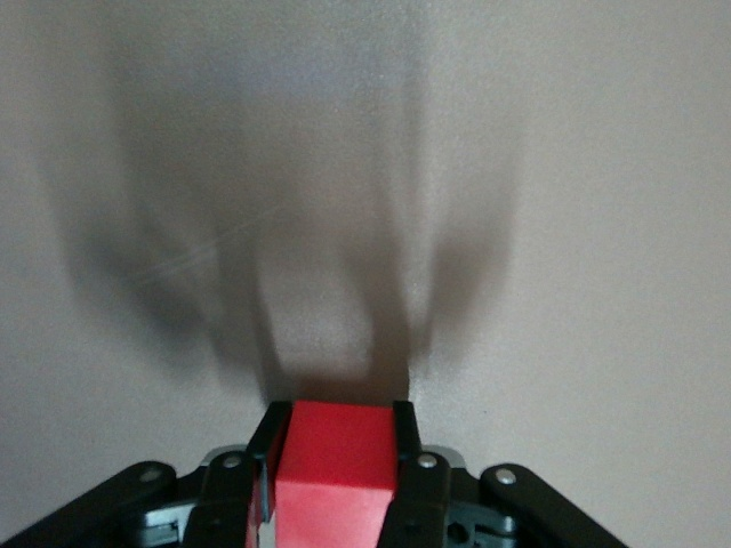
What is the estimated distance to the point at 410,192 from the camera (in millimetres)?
131

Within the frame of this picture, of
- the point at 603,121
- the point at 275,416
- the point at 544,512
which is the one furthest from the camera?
the point at 275,416

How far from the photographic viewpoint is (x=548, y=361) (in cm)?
15.1

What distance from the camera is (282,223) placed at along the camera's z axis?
13.4 cm

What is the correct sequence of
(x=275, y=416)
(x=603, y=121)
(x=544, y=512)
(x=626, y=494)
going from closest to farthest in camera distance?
(x=544, y=512) < (x=603, y=121) < (x=275, y=416) < (x=626, y=494)

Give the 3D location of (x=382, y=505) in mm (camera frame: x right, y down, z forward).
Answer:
(4, 62, 121)

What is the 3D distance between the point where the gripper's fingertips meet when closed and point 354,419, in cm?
2.6

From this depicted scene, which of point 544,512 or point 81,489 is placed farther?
point 81,489

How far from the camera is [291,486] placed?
120 millimetres

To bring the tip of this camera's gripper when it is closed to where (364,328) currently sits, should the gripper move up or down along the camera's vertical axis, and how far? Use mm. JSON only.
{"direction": "up", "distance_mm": 46}

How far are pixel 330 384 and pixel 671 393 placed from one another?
121mm

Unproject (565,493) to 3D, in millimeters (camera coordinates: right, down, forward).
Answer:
(78, 85, 173)

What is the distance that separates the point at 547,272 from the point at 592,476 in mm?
89

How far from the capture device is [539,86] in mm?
123

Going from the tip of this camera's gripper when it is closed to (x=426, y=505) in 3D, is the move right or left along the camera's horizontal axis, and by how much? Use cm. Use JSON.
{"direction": "right", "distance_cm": 2.2}

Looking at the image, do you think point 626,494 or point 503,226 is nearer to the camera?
point 503,226

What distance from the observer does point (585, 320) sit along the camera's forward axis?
14.6cm

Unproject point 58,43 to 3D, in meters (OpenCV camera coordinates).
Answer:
(-0.082, -0.063, 0.117)

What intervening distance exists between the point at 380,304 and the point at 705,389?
12.0 cm

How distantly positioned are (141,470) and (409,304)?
87 millimetres

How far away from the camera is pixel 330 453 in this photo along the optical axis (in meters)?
0.130

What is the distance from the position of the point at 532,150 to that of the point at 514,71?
0.022 m

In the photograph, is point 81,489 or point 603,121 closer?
point 603,121

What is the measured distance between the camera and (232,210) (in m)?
0.133

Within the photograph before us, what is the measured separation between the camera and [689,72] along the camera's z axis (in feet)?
0.403

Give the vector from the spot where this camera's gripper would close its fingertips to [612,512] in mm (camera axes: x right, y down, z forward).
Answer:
(108, 31, 12)

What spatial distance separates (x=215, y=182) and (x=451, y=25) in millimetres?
80
